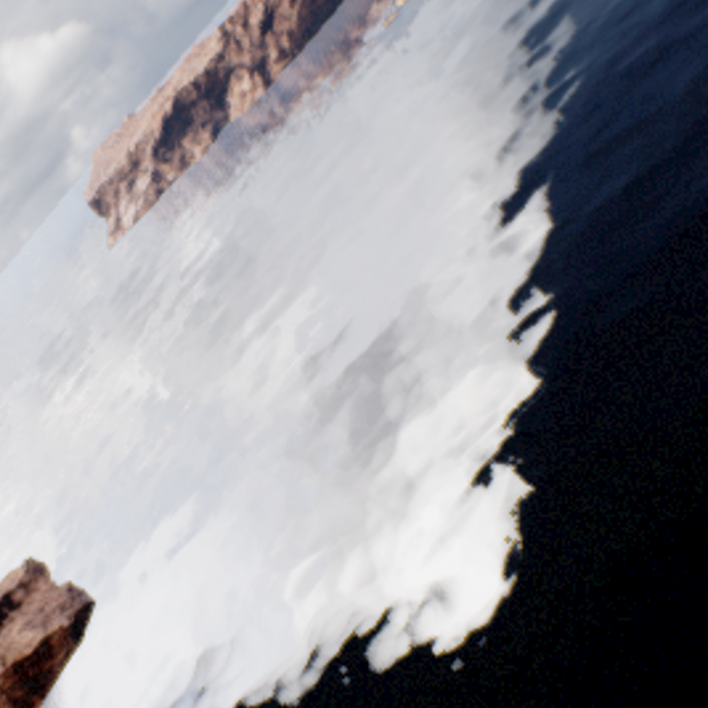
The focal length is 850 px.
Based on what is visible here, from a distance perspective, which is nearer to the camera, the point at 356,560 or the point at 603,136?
the point at 356,560

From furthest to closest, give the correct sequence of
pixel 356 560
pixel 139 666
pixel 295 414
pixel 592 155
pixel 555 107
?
1. pixel 555 107
2. pixel 295 414
3. pixel 592 155
4. pixel 139 666
5. pixel 356 560

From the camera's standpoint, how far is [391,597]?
45947mm

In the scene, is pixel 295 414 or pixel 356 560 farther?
pixel 295 414

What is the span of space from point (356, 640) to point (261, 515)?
17829mm

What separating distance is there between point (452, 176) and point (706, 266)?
112 ft

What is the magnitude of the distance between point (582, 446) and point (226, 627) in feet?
83.3

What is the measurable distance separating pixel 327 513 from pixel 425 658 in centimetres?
1589

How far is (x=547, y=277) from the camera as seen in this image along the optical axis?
57290 millimetres

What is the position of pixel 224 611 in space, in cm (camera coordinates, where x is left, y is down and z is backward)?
(886, 1756, -5607)

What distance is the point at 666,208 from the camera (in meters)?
53.7

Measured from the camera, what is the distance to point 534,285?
5771 cm

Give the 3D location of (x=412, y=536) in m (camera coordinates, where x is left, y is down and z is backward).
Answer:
(-2.97, 10.31, -48.35)

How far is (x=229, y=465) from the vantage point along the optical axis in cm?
7097

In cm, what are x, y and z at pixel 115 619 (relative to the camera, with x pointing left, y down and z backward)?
(1958, 2197, -6627)

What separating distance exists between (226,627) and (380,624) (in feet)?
46.1

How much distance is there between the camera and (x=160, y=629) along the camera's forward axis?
197ft

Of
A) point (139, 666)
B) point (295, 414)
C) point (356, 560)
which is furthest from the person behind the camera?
point (295, 414)

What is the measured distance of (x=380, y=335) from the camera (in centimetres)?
6777

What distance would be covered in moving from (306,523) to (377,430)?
7.89 metres

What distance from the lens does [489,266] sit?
2496 inches

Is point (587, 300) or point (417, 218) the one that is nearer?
point (587, 300)

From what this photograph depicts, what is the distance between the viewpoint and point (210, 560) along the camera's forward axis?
2442 inches
